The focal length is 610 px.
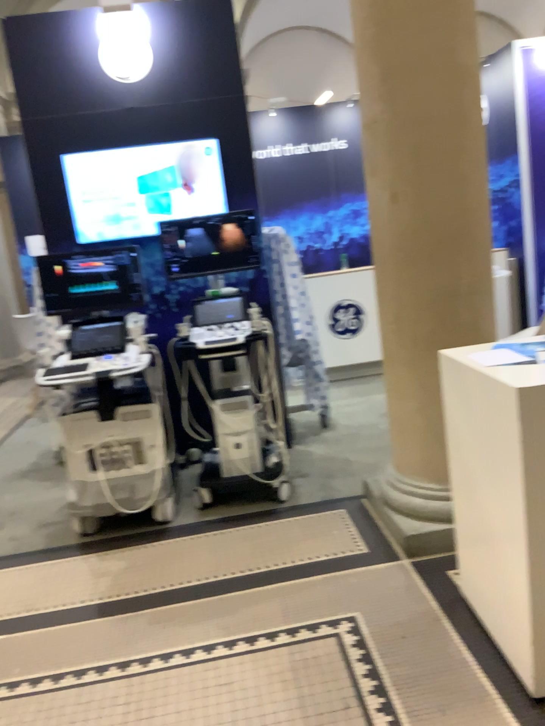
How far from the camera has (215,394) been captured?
3.59m

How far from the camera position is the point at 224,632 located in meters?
2.34

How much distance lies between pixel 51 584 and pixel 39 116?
2.76 m

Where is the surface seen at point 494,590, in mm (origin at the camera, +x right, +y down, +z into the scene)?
(721, 761, 1973)

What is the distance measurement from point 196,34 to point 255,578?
3.24 metres

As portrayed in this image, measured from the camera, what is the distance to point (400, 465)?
2939 mm

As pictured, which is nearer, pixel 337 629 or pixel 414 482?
pixel 337 629

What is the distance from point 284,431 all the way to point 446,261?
2.12 m

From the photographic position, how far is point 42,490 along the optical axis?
416 centimetres

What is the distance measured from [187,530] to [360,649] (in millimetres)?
1353

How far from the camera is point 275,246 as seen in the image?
13.8 ft

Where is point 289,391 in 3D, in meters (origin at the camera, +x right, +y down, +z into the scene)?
(0.14, 0.27, 4.52)

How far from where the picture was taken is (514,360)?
6.36 feet

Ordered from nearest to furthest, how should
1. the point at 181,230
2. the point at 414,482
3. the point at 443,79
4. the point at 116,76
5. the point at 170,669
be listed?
the point at 170,669 < the point at 443,79 < the point at 414,482 < the point at 181,230 < the point at 116,76

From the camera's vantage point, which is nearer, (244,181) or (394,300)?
(394,300)

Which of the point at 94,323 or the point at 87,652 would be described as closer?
the point at 87,652

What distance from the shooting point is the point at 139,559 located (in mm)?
3049

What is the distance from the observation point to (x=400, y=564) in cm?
270

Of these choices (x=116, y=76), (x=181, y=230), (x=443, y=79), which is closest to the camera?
(x=443, y=79)

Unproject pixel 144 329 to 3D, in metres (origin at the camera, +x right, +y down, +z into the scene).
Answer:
(-0.72, -0.15, 3.48)

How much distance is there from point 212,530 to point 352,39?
2.50 metres

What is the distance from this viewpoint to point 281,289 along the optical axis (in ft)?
14.0

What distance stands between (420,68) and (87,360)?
2.14m
